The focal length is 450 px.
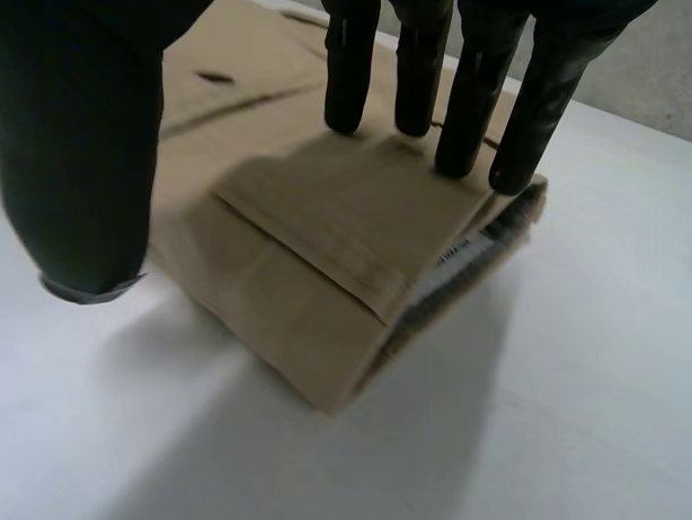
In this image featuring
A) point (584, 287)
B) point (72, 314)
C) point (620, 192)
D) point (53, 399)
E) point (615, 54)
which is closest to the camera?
point (53, 399)

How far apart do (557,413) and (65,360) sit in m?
0.148

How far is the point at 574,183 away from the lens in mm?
311

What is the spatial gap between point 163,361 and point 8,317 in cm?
4.6

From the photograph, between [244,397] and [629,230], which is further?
[629,230]

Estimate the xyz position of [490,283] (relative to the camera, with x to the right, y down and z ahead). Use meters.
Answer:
(0.062, 0.010, 0.191)

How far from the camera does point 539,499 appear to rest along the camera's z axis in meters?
0.119

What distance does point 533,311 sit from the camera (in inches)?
7.18

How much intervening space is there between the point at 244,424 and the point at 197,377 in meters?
0.020

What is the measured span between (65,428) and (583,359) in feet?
0.551

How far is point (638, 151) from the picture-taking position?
42.7cm

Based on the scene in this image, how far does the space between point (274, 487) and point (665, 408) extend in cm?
13.9

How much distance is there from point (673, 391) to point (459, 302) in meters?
0.084

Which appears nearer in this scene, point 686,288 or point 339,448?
point 339,448

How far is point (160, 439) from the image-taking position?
10.8 cm

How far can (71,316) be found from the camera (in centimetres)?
13.0

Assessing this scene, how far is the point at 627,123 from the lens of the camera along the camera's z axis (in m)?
0.528

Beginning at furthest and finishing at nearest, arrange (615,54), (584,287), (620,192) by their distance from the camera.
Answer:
1. (615,54)
2. (620,192)
3. (584,287)

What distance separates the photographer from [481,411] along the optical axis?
5.41 inches

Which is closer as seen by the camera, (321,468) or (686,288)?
(321,468)

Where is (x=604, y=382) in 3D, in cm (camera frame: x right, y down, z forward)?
(9.3, 4.4, 16.0)

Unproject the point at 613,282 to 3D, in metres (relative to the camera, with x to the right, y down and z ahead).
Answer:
(0.130, 0.011, 0.216)

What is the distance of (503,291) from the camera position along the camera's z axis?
189mm
